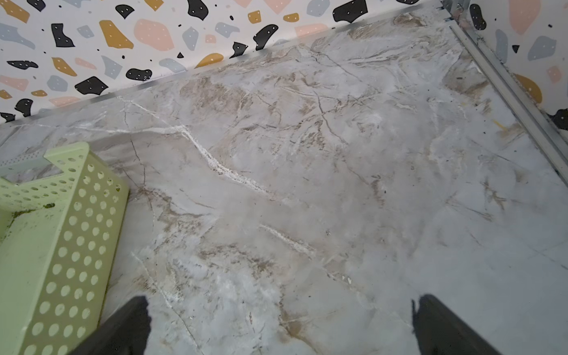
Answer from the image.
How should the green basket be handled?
Grip it gently by its rim and lift it level so the thin plastic doesn't bend.
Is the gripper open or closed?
Open
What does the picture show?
A light green perforated plastic basket sits on a grey marble-patterned surface beside a terrazzo-patterned wall, with dark gripper fingertips at the bottom edge.
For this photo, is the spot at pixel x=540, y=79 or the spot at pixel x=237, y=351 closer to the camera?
spot at pixel x=237, y=351
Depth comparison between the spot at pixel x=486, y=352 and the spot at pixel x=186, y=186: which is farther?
spot at pixel x=186, y=186
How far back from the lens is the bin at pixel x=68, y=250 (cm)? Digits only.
27.2
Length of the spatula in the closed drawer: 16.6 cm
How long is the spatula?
16.6 cm
